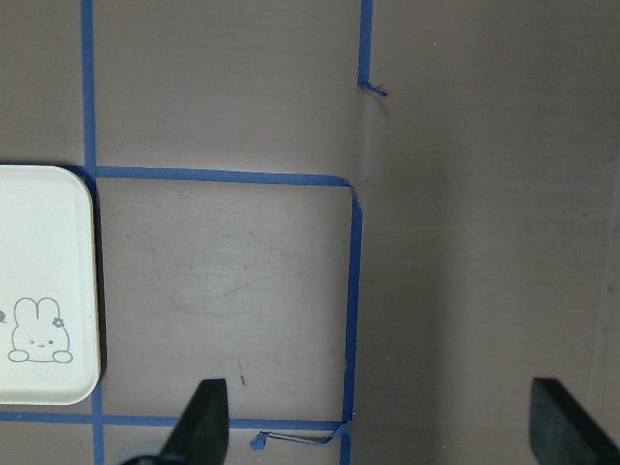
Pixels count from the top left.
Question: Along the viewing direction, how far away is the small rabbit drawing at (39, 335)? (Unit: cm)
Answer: about 46.2 cm

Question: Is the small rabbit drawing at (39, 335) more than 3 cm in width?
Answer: yes

